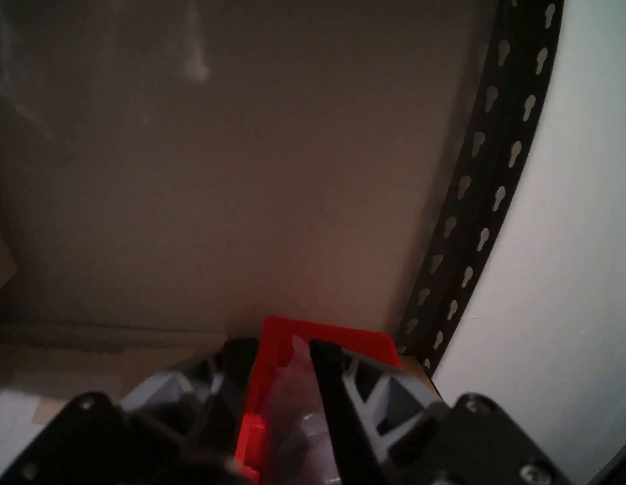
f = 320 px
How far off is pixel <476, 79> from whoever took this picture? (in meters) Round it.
About 0.26 m
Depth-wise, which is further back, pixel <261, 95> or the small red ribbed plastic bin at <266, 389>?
Pixel <261, 95>
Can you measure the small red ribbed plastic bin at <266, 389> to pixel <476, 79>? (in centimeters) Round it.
About 29 cm
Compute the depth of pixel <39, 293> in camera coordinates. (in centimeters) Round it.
About 28 cm
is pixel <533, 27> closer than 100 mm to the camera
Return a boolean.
False
